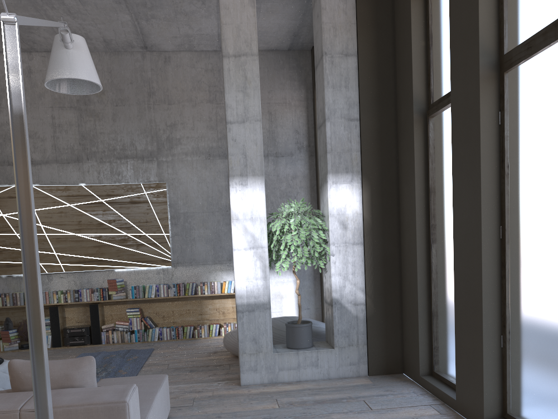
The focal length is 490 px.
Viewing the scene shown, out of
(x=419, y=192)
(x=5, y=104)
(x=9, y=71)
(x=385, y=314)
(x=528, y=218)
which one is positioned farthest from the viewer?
(x=5, y=104)

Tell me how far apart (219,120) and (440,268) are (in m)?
5.31

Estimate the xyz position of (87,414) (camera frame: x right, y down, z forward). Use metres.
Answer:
(-1.14, 1.21, 2.75)

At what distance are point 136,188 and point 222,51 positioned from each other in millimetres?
3889

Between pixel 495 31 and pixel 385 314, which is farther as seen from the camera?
pixel 385 314

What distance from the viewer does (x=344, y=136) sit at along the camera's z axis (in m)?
5.89

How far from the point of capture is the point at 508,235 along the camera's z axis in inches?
157

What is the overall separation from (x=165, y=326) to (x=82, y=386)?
5832mm

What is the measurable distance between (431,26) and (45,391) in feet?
16.6

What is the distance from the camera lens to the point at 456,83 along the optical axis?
4488mm

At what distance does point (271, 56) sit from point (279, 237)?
15.1ft

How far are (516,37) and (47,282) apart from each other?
798cm

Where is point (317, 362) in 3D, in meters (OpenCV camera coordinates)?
(0.46, 1.83, 5.67)

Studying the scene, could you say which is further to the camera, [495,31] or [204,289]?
[204,289]

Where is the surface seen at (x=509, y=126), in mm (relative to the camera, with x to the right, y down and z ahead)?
(1828, -647, 4022)

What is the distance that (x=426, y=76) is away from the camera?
18.1 feet

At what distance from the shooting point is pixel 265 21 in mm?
8193

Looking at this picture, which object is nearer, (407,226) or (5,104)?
(407,226)

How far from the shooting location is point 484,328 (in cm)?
398

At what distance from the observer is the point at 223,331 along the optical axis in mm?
8653

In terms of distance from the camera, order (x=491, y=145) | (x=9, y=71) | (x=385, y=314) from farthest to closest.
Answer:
(x=385, y=314) → (x=491, y=145) → (x=9, y=71)

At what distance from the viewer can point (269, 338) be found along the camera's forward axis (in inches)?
222

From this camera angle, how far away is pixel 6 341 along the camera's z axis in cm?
818
